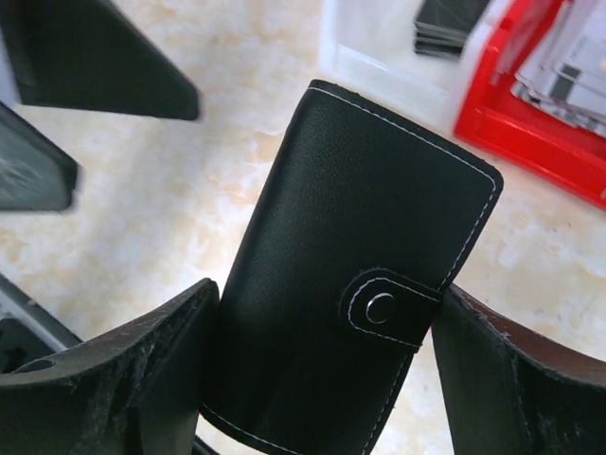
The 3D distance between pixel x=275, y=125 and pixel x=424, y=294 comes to 283 millimetres.
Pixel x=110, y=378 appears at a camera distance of 74 millimetres.
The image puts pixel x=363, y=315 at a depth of 115 millimetres.
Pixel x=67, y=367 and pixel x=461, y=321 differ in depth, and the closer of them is pixel x=67, y=367.
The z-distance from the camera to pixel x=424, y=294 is 117 millimetres.
